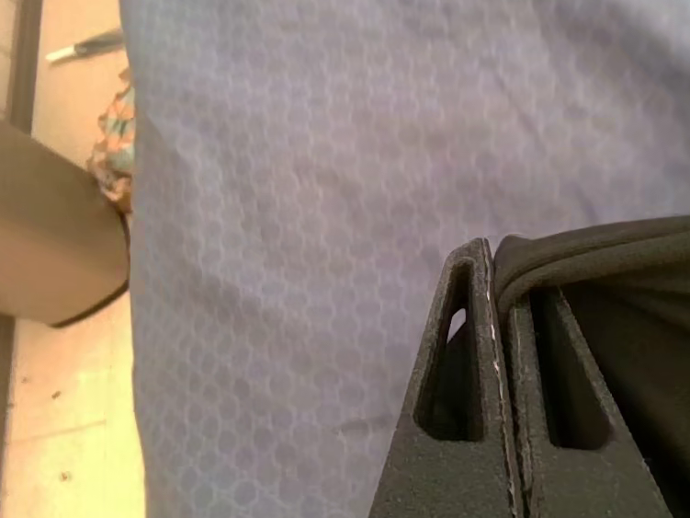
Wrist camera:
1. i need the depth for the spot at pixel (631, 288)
5.1 in.
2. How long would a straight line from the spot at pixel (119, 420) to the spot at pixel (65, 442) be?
3.9 in.
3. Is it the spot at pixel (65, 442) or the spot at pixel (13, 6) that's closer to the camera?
The spot at pixel (65, 442).
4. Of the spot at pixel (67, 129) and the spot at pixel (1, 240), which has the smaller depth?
The spot at pixel (1, 240).
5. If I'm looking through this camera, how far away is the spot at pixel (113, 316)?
40.7 in.
